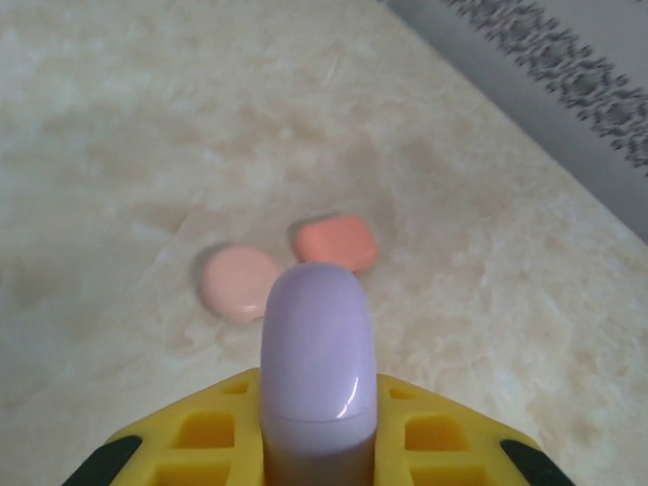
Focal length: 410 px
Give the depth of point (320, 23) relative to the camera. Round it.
20 inches
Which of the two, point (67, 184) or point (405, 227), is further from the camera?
point (405, 227)
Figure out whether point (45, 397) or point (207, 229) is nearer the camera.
point (45, 397)
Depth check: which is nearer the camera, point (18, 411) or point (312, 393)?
point (312, 393)
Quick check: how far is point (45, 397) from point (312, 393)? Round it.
7 inches
